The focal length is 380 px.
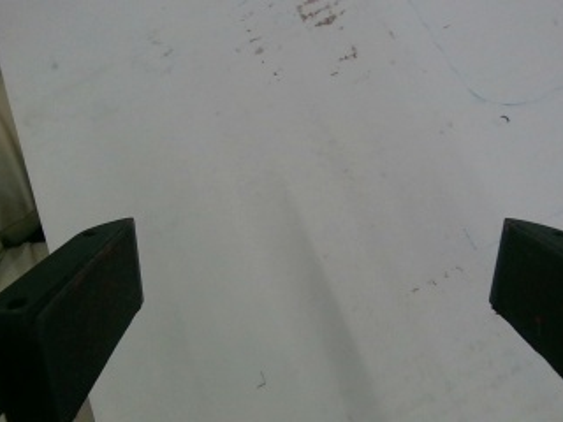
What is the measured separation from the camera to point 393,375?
0.217m

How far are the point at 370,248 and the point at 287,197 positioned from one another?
6.1 centimetres

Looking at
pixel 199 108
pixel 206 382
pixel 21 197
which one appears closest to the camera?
pixel 206 382

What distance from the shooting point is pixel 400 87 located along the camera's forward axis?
0.265 metres

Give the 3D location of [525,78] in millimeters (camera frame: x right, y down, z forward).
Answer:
(167, -91, 260)

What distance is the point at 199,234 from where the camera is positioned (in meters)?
0.245

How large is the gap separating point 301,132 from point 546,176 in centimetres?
15.8

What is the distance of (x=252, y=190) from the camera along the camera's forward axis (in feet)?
0.822

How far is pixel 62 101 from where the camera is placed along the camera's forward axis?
0.276 m

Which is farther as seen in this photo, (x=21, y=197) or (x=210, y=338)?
(x=21, y=197)

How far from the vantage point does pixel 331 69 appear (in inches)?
10.69

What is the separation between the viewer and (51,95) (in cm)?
27.8

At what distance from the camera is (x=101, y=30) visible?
0.291 meters

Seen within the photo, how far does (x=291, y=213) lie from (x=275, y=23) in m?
0.147

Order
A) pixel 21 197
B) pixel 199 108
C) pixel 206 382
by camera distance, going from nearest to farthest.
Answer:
pixel 206 382, pixel 199 108, pixel 21 197

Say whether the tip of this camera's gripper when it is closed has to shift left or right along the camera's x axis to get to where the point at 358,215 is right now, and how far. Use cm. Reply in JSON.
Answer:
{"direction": "right", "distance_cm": 4.0}

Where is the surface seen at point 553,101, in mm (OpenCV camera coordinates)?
(182, -74, 254)

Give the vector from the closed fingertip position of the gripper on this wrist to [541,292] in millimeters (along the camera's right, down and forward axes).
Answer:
(48, 9, -31)

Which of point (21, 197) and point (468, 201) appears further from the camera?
point (21, 197)

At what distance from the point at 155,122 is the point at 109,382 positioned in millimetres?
170

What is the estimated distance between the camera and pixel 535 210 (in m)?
0.236

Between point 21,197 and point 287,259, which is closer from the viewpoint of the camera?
point 287,259

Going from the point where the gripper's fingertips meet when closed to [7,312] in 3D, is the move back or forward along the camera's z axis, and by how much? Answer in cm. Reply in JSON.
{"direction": "back", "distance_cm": 5.6}

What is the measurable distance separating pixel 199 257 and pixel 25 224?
0.313m

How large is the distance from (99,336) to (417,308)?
0.194m

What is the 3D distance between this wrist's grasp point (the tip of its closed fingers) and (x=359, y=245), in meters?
0.132

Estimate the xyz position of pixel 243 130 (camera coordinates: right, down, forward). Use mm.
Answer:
(-26, -55, 262)
